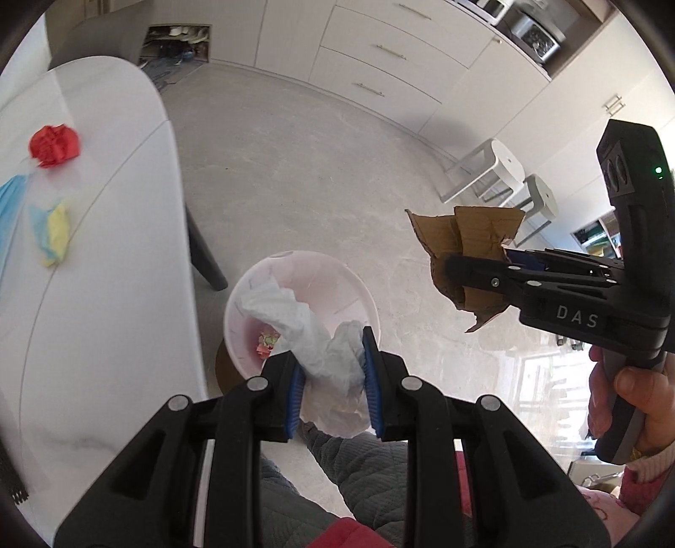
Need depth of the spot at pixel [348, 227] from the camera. Roughly 1.105 m from the viewpoint.
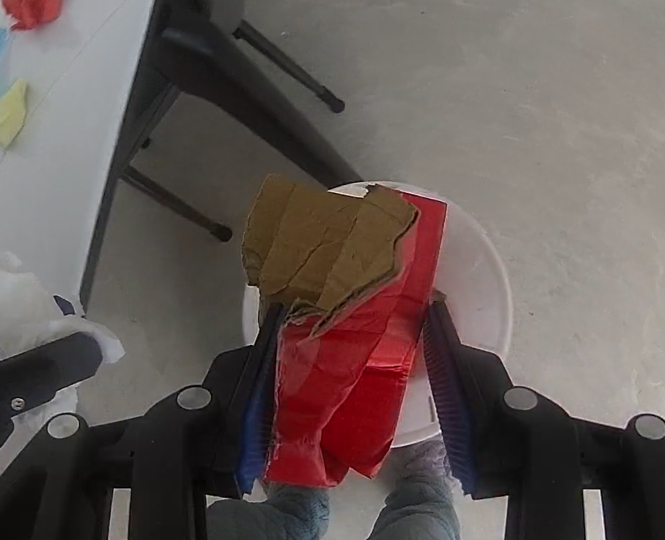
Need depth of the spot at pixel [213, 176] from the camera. Roughly 1.086 m from the viewpoint.
